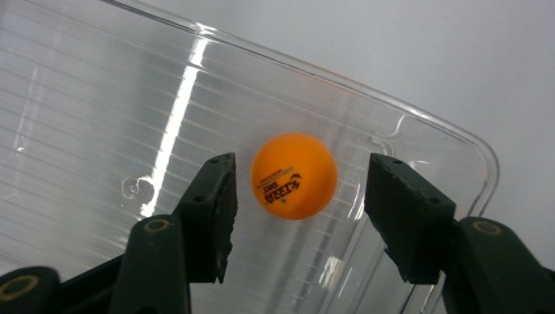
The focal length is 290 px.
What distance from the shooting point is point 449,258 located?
0.068m

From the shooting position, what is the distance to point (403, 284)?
0.170 m

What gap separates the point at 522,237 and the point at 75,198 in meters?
0.265

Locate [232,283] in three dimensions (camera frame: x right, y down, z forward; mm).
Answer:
(-28, 77, 172)

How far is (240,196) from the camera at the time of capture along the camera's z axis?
0.165m

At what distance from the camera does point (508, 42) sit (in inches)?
5.89

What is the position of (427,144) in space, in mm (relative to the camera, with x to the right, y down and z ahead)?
(84, -7, 159)

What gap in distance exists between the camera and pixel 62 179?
0.169m

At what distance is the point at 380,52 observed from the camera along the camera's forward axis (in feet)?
0.502

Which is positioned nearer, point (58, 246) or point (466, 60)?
point (466, 60)

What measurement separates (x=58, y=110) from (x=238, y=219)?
0.123 m

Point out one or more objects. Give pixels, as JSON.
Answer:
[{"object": "clear plastic tray", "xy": [98, 131]}]

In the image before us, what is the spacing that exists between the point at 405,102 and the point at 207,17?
118mm

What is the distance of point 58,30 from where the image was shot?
0.158m

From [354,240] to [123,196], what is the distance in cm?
13.9

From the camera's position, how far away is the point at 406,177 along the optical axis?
0.265 feet

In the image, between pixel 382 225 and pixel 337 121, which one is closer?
pixel 382 225

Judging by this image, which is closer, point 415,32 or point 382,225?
point 382,225
